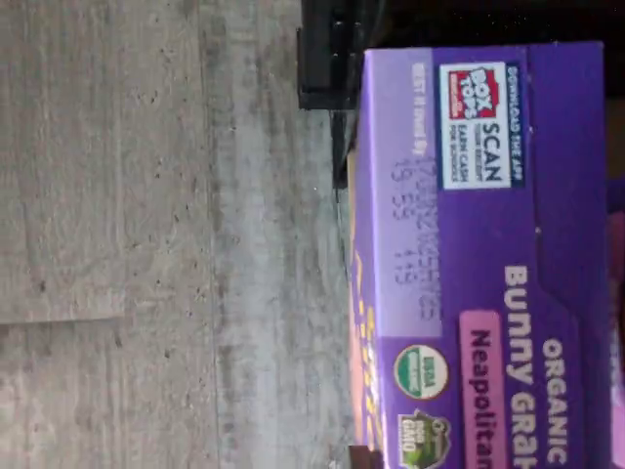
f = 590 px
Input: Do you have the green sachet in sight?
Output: no
Input: i need the depth for the surface at (299, 395)
Answer in millimeters. A rough figure will do.
Output: Maybe 389 mm.
Input: What is the depth value of the concrete floor at (147, 235)? Answer in millimeters. A rough figure will do.
Output: Depth: 393 mm.
